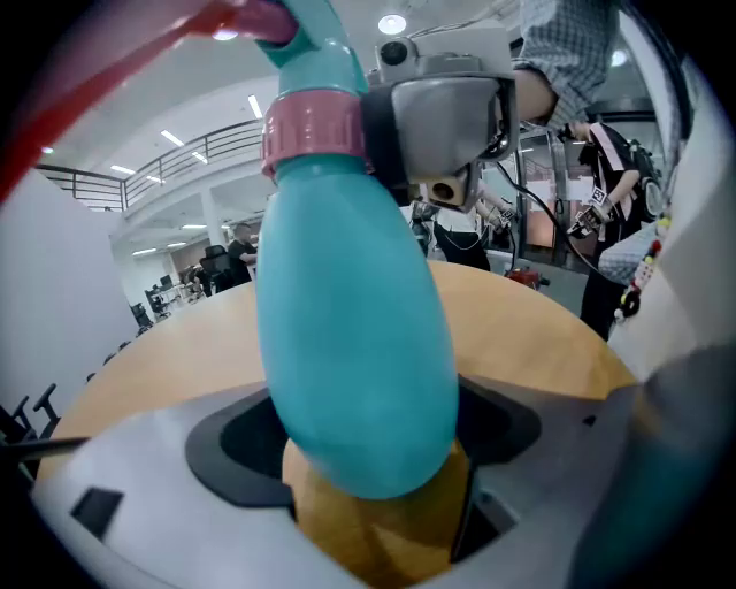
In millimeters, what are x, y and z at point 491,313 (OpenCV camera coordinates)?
(162, 27, 203)

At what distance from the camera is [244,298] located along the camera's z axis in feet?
1.38

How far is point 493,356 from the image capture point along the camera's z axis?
0.14 metres

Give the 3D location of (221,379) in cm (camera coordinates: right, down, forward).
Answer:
(-17.2, 10.0, 15.2)

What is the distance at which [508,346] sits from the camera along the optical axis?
0.473 feet

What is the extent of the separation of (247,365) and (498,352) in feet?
0.90

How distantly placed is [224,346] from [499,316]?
38.9 centimetres

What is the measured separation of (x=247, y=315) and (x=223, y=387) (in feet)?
0.64

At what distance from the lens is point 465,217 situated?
111.8 cm

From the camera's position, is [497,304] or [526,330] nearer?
[526,330]

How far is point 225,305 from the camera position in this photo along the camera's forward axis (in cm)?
39.5

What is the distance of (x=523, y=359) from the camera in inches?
4.89

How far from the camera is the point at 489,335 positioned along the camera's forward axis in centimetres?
16.8

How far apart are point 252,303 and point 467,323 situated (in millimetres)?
442

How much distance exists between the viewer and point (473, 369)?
133 millimetres
